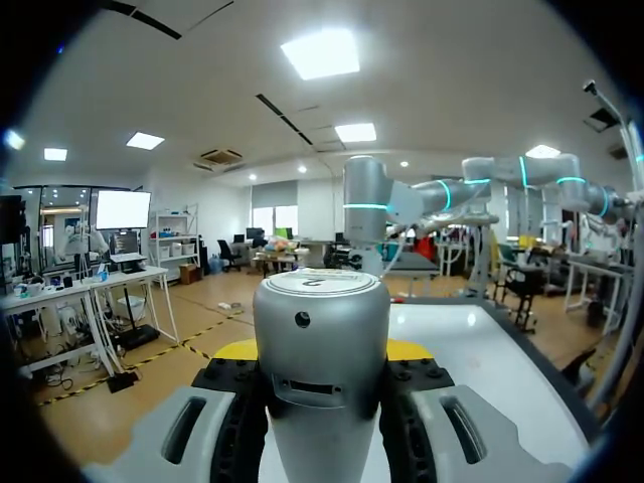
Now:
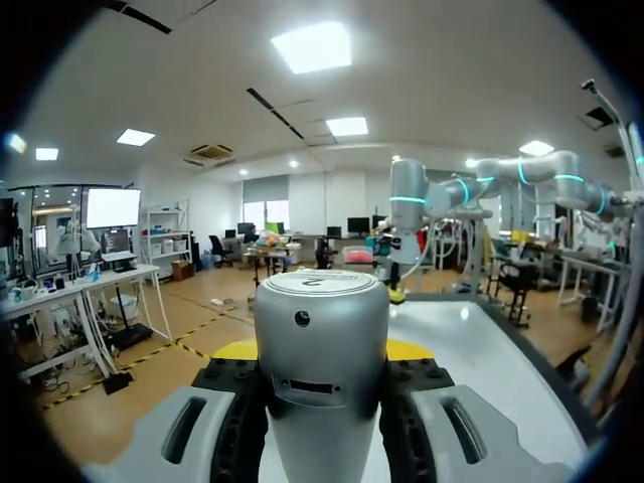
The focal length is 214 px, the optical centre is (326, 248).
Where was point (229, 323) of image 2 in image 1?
[236, 326]
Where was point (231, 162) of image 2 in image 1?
[241, 167]
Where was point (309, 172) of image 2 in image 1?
[317, 178]
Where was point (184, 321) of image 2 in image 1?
[192, 323]
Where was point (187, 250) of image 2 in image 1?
[195, 253]
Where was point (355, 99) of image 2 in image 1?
[363, 105]
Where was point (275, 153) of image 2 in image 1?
[284, 159]
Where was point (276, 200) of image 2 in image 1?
[285, 206]
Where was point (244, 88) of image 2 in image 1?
[253, 93]
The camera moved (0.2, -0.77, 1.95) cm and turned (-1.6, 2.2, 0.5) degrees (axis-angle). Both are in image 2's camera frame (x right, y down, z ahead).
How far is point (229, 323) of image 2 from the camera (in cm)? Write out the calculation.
Match in image 1: (236, 326)
Lens distortion: too large to triangulate
Depth ≈ 206.9 cm
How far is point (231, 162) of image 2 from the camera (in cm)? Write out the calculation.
Match in image 1: (241, 167)
Lens distortion: too large to triangulate
Depth ≈ 422.8 cm
